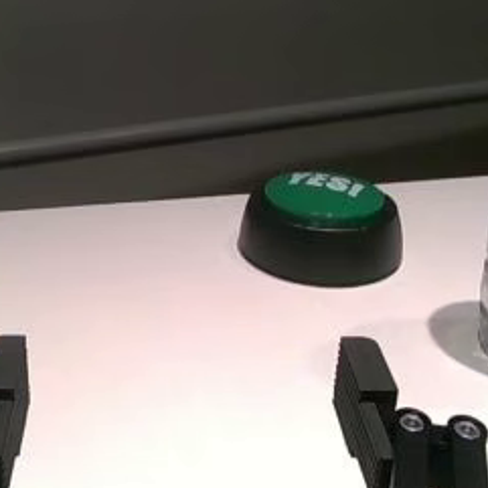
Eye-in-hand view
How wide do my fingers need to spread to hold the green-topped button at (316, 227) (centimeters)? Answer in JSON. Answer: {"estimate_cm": 8.1}
